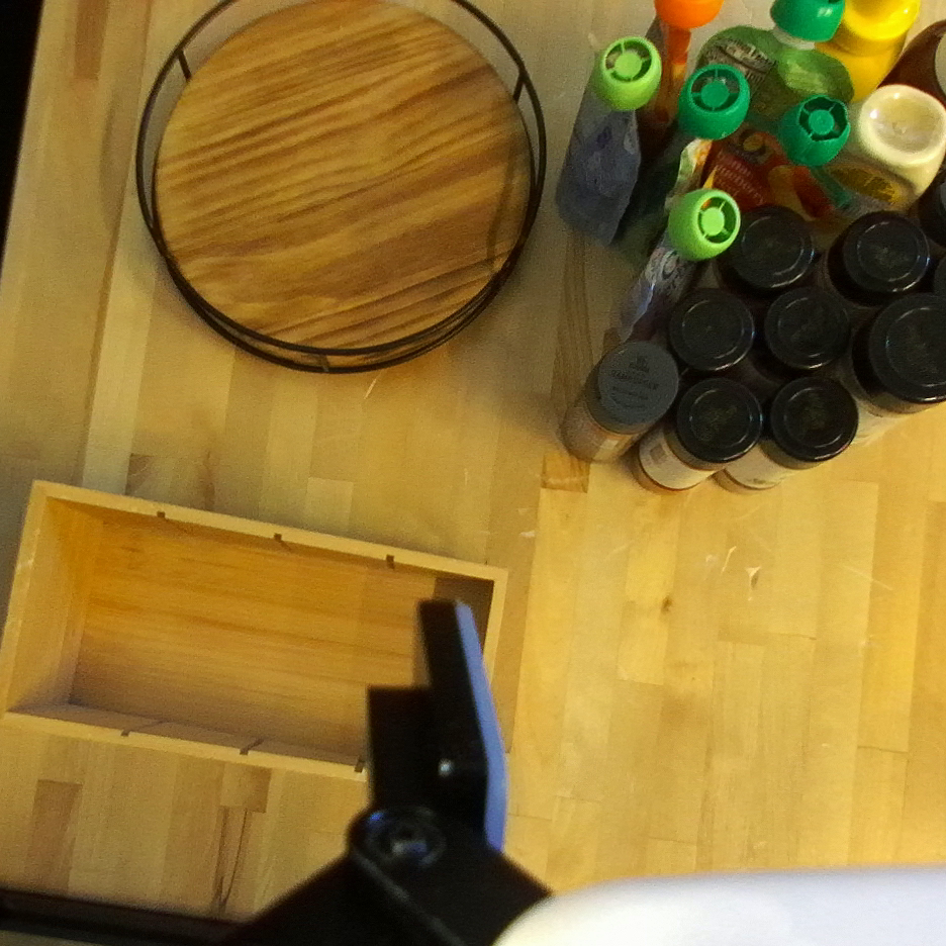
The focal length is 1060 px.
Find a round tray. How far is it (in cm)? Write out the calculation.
Pixel: (339, 150)
Opposite edges: (136, 185), (542, 185)
Span in pixels = 542 − 136 = 406 px
Physical span ≈ 24.9 cm
Distance = focal length × physical span / span in pixels = 1060 × 24.9 / 406 = 65.0 cm
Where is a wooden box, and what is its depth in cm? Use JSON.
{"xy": [210, 627], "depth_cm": 63.9}
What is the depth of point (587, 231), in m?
0.65
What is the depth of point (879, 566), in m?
0.62
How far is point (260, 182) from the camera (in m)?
0.64
